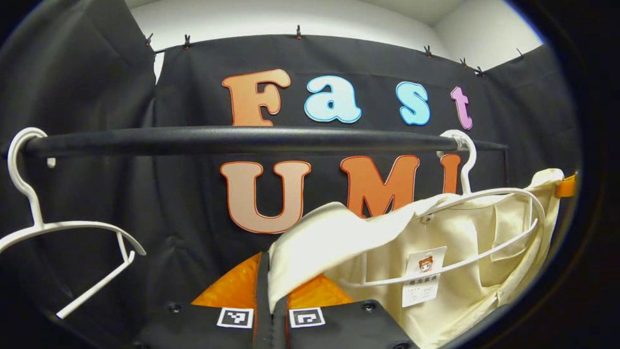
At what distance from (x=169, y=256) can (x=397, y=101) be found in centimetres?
127.9

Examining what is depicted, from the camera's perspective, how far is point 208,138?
0.11 m

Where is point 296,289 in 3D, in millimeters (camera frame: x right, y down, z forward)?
(-4, 75, 99)

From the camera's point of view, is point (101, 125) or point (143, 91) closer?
point (101, 125)

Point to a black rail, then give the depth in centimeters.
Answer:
(247, 140), 12.3 centimeters

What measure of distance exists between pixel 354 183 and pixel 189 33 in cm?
136.3

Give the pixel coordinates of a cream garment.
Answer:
[461, 235]

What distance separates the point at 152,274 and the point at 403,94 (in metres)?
1.42

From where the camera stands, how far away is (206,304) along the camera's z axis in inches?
2.80

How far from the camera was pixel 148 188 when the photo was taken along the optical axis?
61.3 centimetres

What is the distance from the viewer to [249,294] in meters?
0.09

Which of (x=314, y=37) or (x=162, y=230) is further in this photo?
(x=314, y=37)

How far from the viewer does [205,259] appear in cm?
76.0

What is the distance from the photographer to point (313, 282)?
109mm

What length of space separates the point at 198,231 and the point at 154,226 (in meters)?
0.20

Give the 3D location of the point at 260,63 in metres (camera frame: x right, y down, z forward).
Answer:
(-0.215, -0.600, 0.817)

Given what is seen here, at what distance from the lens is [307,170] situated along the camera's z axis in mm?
796

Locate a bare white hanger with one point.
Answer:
(57,226)

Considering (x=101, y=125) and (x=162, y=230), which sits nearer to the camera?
(x=101, y=125)

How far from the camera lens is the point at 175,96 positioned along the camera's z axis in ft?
2.48
